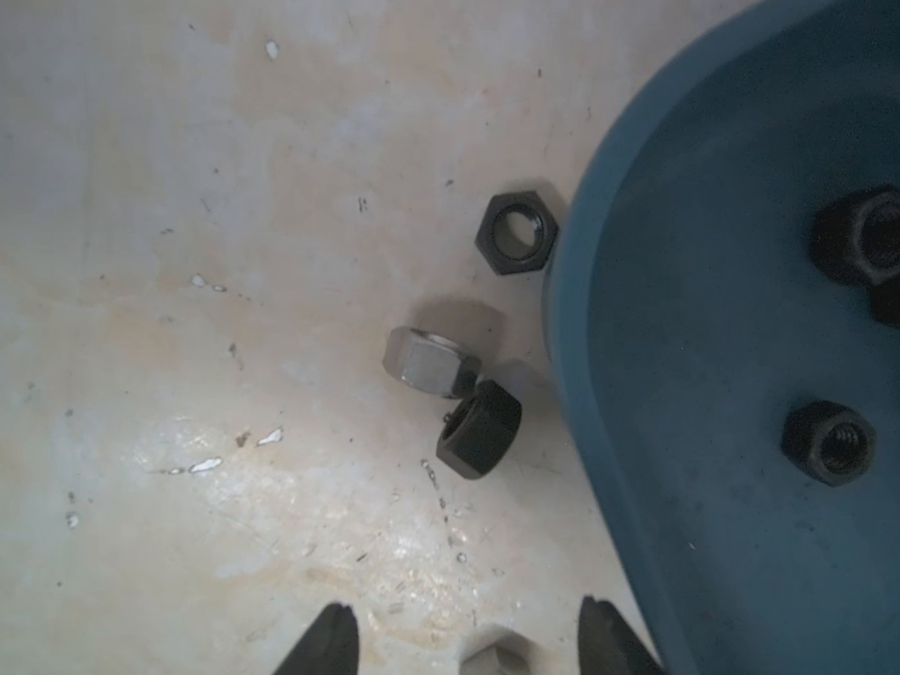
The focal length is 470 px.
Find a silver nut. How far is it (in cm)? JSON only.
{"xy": [425, 360], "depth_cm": 13.5}
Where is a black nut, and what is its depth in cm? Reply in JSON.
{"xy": [826, 433], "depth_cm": 14.6}
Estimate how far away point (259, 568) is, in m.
0.15
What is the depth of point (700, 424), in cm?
15.1
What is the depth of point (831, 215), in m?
0.14
